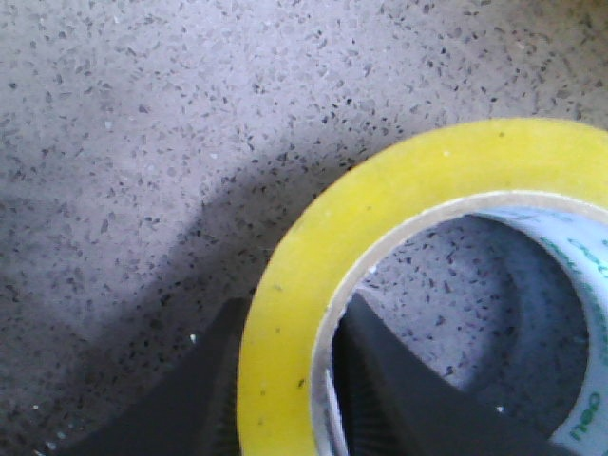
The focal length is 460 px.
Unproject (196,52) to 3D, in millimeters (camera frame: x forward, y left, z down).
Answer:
(139, 32, -46)

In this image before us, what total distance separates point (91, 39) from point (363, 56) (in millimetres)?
81

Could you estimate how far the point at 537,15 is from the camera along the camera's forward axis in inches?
5.37

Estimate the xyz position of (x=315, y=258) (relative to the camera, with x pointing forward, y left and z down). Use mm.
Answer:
(88, -2, 10)

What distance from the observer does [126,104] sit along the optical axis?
140mm

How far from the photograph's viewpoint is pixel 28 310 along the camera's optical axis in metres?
0.14

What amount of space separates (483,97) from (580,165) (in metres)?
0.05

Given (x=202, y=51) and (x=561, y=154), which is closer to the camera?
(x=561, y=154)

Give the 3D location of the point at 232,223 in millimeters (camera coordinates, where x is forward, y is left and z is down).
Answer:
(137, 21, 5)

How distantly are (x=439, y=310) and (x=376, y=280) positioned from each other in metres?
0.02

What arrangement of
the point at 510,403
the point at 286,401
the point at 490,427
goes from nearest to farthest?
the point at 490,427 < the point at 286,401 < the point at 510,403

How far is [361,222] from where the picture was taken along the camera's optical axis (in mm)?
88

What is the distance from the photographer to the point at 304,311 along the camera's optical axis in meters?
0.09

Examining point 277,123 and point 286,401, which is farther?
point 277,123

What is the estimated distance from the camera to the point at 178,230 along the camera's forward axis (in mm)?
137

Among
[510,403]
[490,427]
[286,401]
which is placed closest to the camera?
[490,427]

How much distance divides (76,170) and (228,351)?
8.7 centimetres

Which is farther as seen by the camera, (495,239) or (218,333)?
(495,239)

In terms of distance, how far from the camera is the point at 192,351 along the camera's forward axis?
83mm

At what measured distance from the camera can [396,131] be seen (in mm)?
136

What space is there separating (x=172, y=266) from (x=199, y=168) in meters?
0.03

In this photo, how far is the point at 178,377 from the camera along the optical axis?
74 millimetres

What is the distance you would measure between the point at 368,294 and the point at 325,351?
0.05 metres
